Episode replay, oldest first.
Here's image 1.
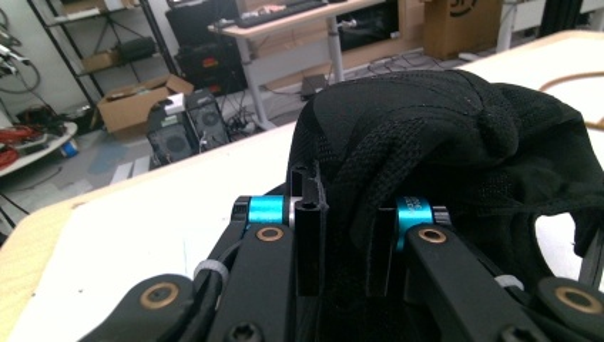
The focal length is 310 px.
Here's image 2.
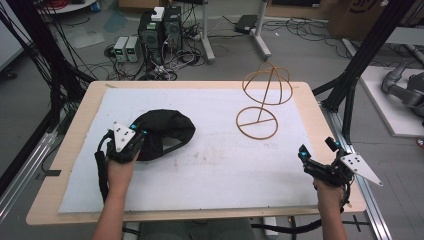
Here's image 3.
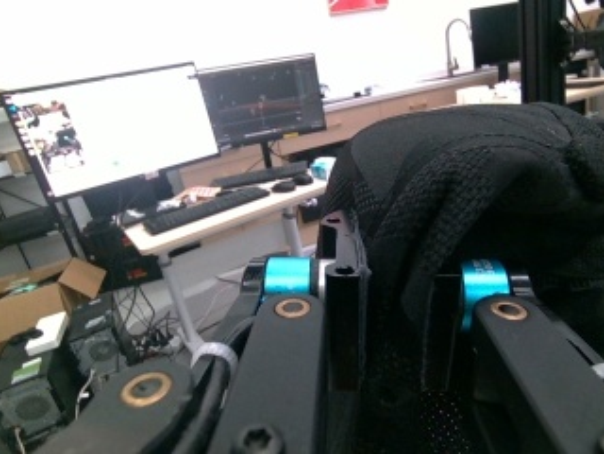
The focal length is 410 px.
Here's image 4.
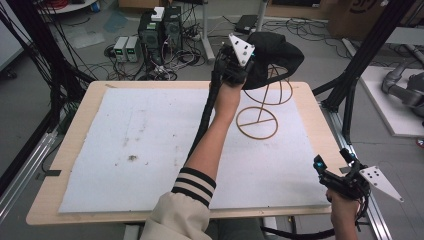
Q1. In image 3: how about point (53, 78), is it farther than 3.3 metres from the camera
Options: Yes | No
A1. No

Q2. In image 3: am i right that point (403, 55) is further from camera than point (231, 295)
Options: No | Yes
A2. Yes

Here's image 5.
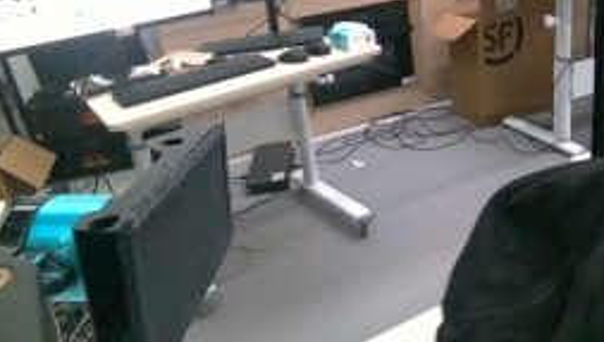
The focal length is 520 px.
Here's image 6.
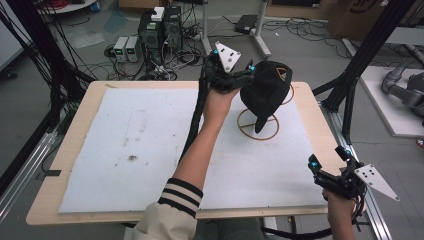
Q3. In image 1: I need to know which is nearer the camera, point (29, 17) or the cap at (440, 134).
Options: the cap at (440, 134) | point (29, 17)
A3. the cap at (440, 134)

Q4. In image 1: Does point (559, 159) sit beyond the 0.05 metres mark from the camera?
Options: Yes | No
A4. Yes

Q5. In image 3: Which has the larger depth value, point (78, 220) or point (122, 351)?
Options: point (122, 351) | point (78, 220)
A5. point (78, 220)

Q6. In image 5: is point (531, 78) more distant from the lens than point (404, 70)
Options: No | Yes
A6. No

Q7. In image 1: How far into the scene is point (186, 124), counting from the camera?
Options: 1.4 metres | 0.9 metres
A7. 1.4 metres

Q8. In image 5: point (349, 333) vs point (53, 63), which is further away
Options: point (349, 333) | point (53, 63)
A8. point (53, 63)

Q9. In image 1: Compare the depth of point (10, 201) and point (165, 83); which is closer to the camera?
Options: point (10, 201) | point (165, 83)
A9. point (10, 201)

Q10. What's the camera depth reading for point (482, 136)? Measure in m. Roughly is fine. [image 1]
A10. 0.1 metres

